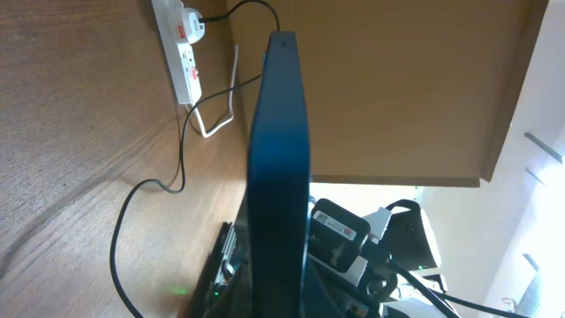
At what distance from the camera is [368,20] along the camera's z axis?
74.2 centimetres

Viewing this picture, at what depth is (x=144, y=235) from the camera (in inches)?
15.74

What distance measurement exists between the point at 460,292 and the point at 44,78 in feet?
13.000

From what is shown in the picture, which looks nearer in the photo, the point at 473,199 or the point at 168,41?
the point at 168,41

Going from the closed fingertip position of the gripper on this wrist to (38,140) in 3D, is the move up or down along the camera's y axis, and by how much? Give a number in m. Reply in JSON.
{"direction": "up", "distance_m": 0.051}

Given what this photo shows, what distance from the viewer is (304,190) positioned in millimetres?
57

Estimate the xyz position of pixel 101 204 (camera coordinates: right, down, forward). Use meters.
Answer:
(-0.207, 0.051, 0.323)

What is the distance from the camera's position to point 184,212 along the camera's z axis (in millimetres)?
521

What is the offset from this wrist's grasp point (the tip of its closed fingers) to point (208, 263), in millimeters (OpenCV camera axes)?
(-161, 194, 532)

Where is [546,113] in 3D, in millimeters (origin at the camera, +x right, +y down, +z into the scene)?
(2095, -367, 2258)

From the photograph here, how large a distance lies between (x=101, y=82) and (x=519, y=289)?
3.711 m

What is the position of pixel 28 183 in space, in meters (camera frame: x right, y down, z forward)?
(-0.218, 0.020, 0.243)

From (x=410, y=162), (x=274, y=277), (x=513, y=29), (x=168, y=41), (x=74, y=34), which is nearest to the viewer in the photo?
(x=274, y=277)

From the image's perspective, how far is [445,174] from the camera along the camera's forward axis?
0.927 metres

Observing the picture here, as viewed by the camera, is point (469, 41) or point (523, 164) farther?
point (523, 164)

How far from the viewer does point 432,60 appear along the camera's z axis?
764 millimetres

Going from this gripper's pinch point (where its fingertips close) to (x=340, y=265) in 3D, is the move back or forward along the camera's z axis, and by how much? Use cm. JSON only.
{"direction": "forward", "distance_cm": 11.7}

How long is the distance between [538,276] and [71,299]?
11.417 feet

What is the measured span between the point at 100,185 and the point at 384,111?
75.3 centimetres

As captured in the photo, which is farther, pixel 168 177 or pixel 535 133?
pixel 535 133

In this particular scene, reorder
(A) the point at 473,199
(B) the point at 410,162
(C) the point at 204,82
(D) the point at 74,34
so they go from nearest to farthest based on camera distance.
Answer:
(D) the point at 74,34, (C) the point at 204,82, (B) the point at 410,162, (A) the point at 473,199

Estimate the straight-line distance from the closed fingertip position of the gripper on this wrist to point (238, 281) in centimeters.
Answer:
1.9

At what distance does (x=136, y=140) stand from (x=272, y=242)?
38.5cm

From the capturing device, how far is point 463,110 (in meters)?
0.816

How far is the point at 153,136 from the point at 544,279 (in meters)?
3.420

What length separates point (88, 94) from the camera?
31.0 centimetres

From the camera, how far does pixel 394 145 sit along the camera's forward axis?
90.1 cm
